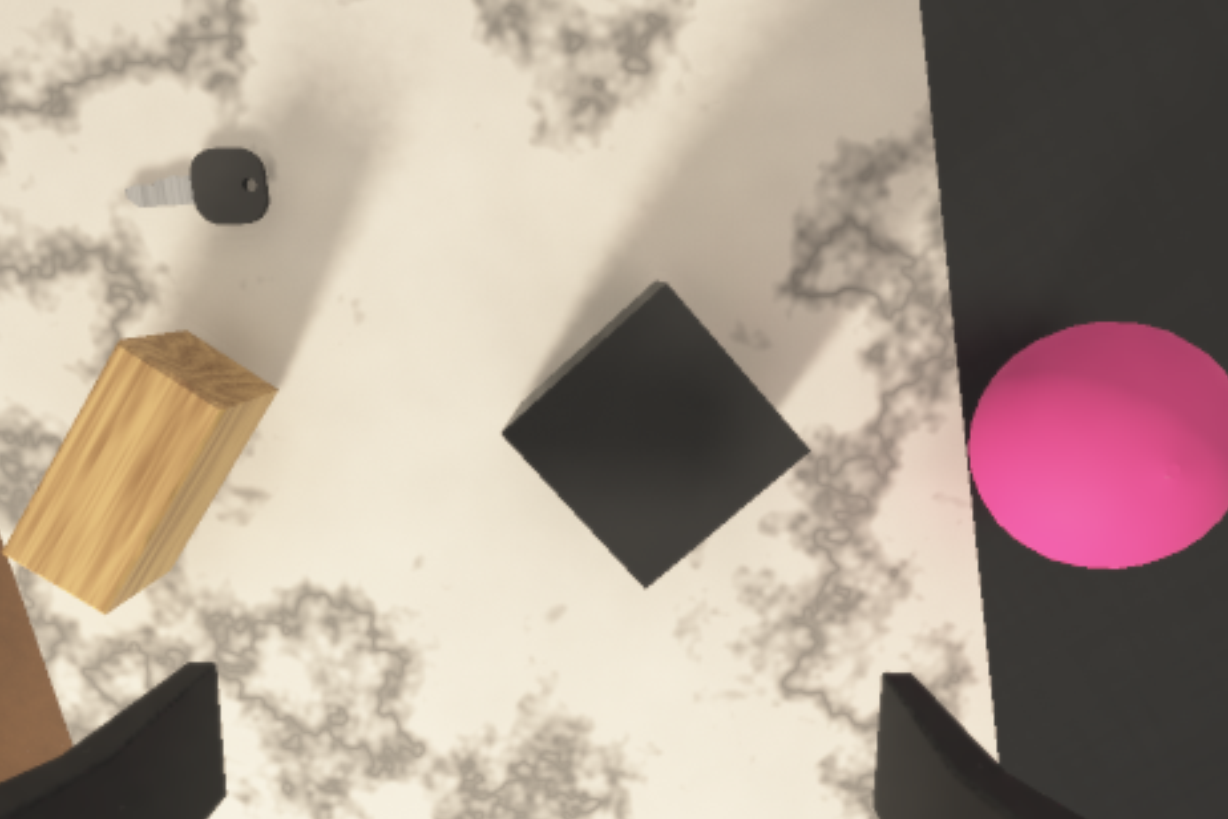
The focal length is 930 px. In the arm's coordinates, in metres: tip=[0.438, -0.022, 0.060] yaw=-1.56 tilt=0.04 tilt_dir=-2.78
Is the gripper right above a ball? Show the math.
Ball: pixel (1109, 445)
Spot straight below the gripper: (578, 490)
Error right in the picture ≈ 0.129 m
Error up in the picture ≈ 0.028 m
Picture right, in the arm's axes = (cos(yaw), sin(yaw)) = (cos(-1.56), sin(-1.56)) = (0.011, -1.000)
Picture up, in the arm's axes = (-sin(yaw), cos(yaw)) = (1.000, 0.011)
Move = error right * picture right + error up * picture up = 0.129 * (0.011, -1.000) + 0.028 * (1.000, 0.011) = (0.029, -0.129) m
Goal = tip + move = (0.438, -0.022) + (0.029, -0.129) = (0.467, -0.151) m
Length of the move = sqrt(0.029^2 + (-0.129)^2) = 0.132 m
Lined up (within 0.02 m)? 0.132 >= 0.02, so no
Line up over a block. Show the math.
Block: pixel (652, 434)
Spot straight below the gripper: (578, 490)
Error right in the picture ≈ 0.020 m
Error up in the picture ≈ 0.028 m
Picture right, in the arm's axes = (cos(yaw), sin(yaw)) = (cos(-1.56), sin(-1.56)) = (0.011, -1.000)
Picture up, in the arm's axes = (-sin(yaw), cos(yaw)) = (1.000, 0.011)
Move = error right * picture right + error up * picture up = 0.020 * (0.011, -1.000) + 0.028 * (1.000, 0.011) = (0.028, -0.020) m
Goal = tip + move = (0.438, -0.022) + (0.028, -0.020) = (0.466, -0.042) m
Length of the move = sqrt(0.028^2 + (-0.020)^2) = 0.034 m
Already lined up (within 0.02 m)? 0.034 >= 0.02, so no
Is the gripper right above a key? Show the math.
Key: pixel (213, 187)
Spot straight below the gripper: (578, 490)
Error right in the picture ≈ -0.106 m
Error up in the picture ≈ 0.090 m
Picture right, in the arm's axes = (cos(yaw), sin(yaw)) = (cos(-1.56), sin(-1.56)) = (0.011, -1.000)
Picture up, in the arm's axes = (-sin(yaw), cos(yaw)) = (1.000, 0.011)
Move = error right * picture right + error up * picture up = -0.106 * (0.011, -1.000) + 0.090 * (1.000, 0.011) = (0.089, 0.107) m
Goal = tip + move = (0.438, -0.022) + (0.089, 0.107) = (0.527, 0.085) m
Length of the move = sqrt(0.089^2 + 0.107^2) = 0.139 m
Lined up (within 0.02 m)? 0.139 >= 0.02, so no
